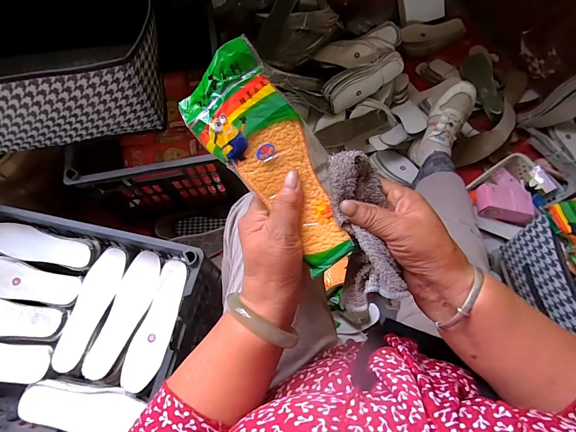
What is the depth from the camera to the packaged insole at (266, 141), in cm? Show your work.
Opposite edges: (209, 65), (339, 260)
Actual span parallel to the image plane: about 21.3 cm
Span in the image = sqrt((339 - 209)^2 + (260 - 65)^2) = 234 px
Focal length: about 330 px
Depth = focal length * actual span / span in the image = 330 * 21.3 / 234 = 30.0 cm
